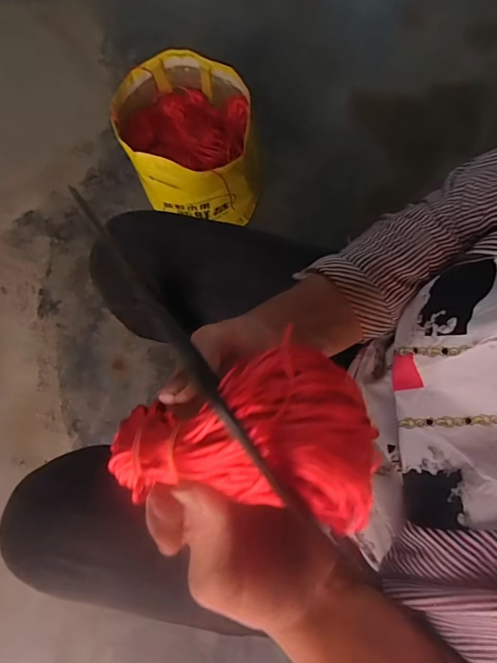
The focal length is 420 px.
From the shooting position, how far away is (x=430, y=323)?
304mm

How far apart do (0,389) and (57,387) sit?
12.7 centimetres

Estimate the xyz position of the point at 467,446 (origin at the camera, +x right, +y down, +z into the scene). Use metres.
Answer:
(0.153, 0.080, 0.295)

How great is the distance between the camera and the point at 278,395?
0.641 feet

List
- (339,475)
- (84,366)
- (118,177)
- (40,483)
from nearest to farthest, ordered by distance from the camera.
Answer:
(339,475) < (40,483) < (84,366) < (118,177)

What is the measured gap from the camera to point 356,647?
245 mm

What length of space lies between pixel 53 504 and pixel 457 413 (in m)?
0.380

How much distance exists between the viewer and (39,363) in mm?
866

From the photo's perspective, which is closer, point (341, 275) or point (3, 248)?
point (341, 275)

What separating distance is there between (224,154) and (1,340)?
60.1 centimetres

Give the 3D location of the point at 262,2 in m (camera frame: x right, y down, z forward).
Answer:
(0.039, -0.903, 1.163)

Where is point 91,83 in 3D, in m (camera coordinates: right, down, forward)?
(-0.379, -0.600, 1.027)

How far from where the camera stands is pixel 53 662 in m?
0.736

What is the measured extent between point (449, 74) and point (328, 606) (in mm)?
975

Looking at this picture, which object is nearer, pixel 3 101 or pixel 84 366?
pixel 84 366

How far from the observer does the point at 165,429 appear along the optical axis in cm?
21.8

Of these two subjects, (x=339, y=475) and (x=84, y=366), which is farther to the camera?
(x=84, y=366)

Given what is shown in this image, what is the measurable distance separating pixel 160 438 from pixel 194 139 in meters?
0.650

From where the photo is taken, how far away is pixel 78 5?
104.8 cm

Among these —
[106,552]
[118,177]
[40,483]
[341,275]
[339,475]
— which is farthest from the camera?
[118,177]

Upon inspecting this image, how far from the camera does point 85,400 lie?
2.793ft

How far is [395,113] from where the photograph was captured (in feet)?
2.984

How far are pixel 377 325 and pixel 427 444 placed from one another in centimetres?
9.9
